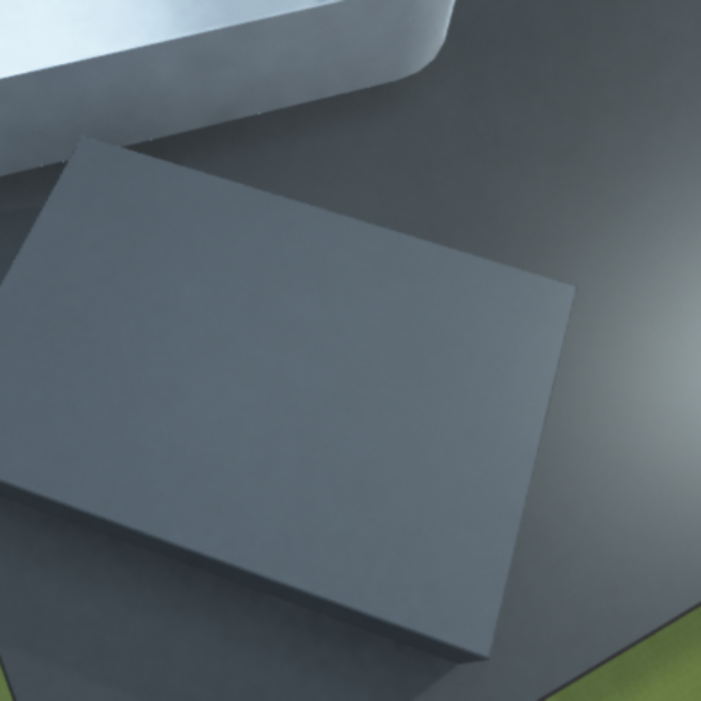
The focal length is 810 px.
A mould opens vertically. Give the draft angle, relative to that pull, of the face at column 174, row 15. 90°
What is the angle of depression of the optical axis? 67°
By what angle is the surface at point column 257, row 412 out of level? 0°
